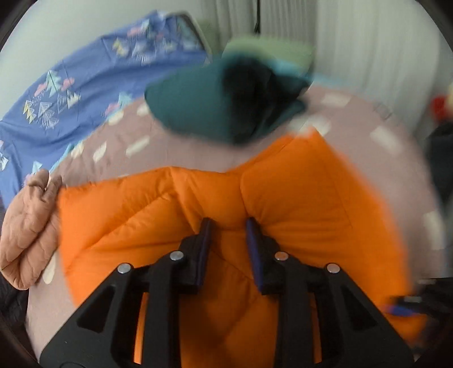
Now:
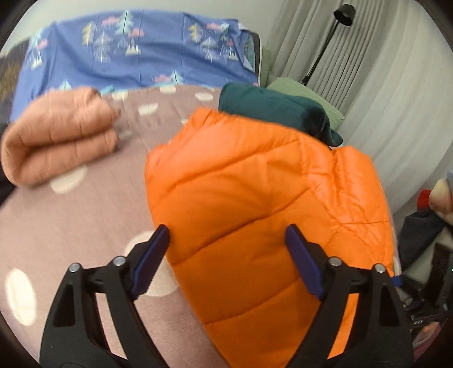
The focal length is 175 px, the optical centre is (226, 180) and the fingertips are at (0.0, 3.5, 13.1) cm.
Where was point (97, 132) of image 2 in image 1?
[46, 223]
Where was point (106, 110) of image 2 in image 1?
[39, 206]
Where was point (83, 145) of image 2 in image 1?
[43, 239]
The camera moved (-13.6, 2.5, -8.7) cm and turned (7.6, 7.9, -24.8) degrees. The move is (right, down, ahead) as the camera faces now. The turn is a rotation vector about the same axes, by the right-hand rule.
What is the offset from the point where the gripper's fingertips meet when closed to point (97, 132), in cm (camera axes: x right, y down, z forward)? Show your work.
Same point in image 1: (46, 223)
Lens distortion: too large to triangulate
Depth by eye ≈ 20.3 cm
Right of the camera ≈ -19.4 cm
Down from the camera ≈ -7.2 cm
Offset = (right, down, depth) - fingertips = (-19.4, -7.2, 20.3) - (0.0, 3.5, 13.1) = (-19.4, -10.7, 7.2) cm
Between the fingers? no
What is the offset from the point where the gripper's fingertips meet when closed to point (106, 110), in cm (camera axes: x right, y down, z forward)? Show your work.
Same point in image 1: (39, 206)
Lens distortion: too large to triangulate
Depth by eye ≈ 19.6 cm
Right of the camera ≈ -17.6 cm
Down from the camera ≈ -10.3 cm
Offset = (right, down, depth) - fingertips = (-17.6, -10.3, 19.6) - (0.0, 3.5, 13.1) = (-17.6, -13.8, 6.5) cm
Between the fingers? no
